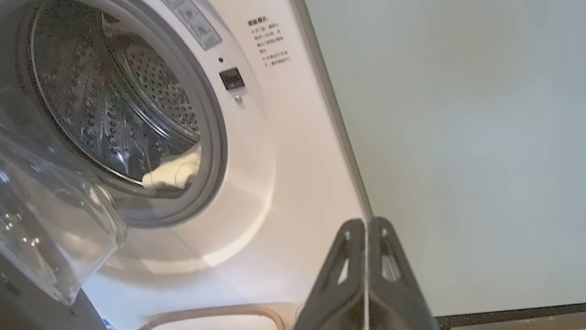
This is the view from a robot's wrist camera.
What is the true 3D distance from pixel <579, 186> to pixel <534, 66>? Answer: 14.8cm
I want to know how far pixel <169, 47> is from the camera. Answer: 43.7cm
Of the two, pixel <469, 127> and pixel <196, 155>, which is closest to the camera? Answer: pixel <469, 127>
distance camera pixel <120, 170> Answer: 66.3cm
Which is the far one, pixel <436, 190> or pixel <534, 66>? Answer: pixel <436, 190>
please estimate depth for pixel <579, 186> Answer: 37.4cm
